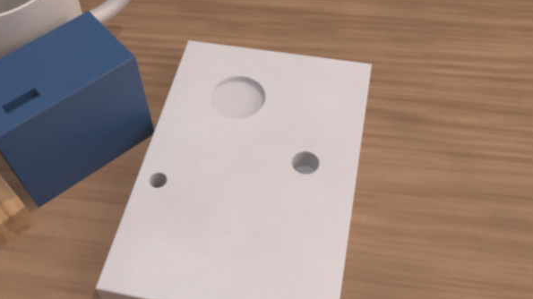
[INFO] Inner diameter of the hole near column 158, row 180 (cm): 1 cm
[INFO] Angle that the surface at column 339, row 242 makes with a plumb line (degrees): 90 deg
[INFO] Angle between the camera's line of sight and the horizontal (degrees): 55 deg
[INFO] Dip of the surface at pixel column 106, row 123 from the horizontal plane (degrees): 90 deg
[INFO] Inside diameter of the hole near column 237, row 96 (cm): 3 cm
